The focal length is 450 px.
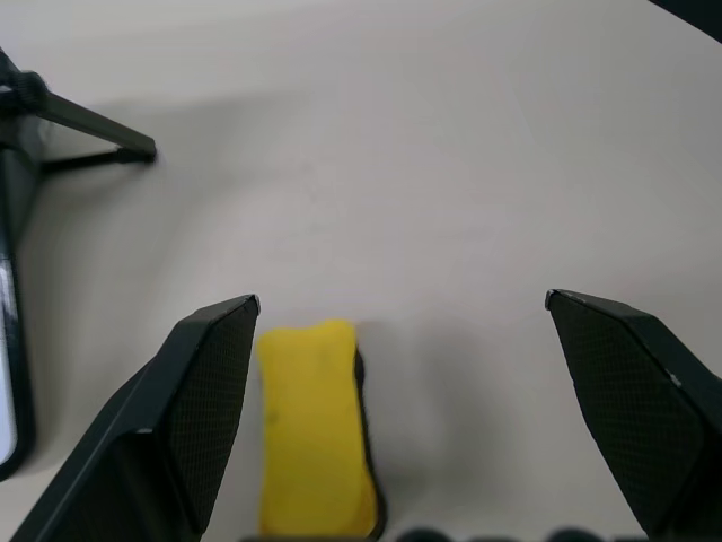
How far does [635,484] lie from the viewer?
0.070m

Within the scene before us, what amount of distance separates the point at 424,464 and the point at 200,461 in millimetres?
85

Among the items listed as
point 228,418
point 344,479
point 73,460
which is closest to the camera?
point 73,460

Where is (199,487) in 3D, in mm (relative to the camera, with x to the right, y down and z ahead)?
(-24, 33, 68)

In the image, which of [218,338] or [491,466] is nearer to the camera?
[218,338]

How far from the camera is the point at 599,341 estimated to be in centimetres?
8.2

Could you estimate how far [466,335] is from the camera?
0.156 metres

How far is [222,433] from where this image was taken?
0.079 metres

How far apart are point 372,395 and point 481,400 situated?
1.37 inches

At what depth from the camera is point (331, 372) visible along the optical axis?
0.135 metres

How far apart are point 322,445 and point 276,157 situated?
0.496 ft

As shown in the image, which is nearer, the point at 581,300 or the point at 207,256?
the point at 581,300

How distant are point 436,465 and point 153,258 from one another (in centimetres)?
14.2

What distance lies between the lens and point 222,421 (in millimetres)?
79

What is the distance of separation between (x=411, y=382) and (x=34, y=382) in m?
0.130

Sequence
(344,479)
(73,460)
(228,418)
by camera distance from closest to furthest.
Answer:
(73,460) < (228,418) < (344,479)

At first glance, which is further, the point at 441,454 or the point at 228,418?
the point at 441,454

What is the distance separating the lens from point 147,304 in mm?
177

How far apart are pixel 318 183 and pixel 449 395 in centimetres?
11.9

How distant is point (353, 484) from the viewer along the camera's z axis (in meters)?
0.117

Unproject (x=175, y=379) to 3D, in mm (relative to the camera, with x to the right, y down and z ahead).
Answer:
(-26, 16, 64)

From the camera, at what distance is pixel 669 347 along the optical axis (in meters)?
0.069

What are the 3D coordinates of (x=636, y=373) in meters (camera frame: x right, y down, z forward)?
(0.045, 0.016, 0.071)
